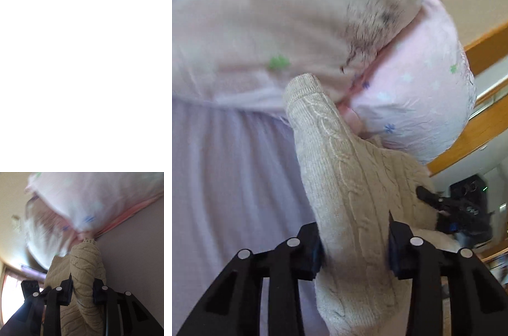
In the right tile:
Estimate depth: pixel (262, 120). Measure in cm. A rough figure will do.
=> Pixel (262, 120) sits about 19 cm away.
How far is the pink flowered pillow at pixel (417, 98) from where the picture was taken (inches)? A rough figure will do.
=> Close to 11 in.
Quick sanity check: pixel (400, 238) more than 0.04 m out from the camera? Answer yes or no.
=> yes
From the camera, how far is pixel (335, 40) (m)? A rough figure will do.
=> Estimated at 0.16 m.
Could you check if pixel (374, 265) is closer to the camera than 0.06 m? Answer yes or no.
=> no
